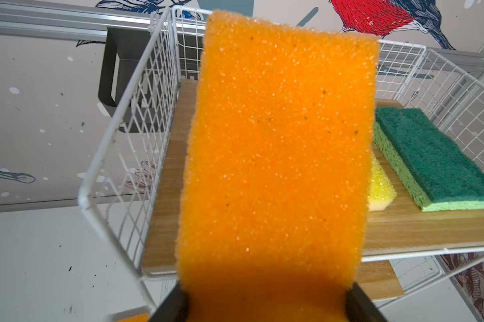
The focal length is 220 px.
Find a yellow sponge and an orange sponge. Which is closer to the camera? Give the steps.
Yellow sponge: at (382, 194), depth ≈ 16.5 cm
Orange sponge: at (278, 170), depth ≈ 7.8 cm
Compare the depths: 7.8 < 16.5
Answer: orange sponge
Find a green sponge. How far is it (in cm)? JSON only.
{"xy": [444, 181], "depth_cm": 18.6}
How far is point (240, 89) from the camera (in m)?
0.079
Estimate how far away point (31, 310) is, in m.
0.412
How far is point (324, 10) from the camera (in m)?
0.426
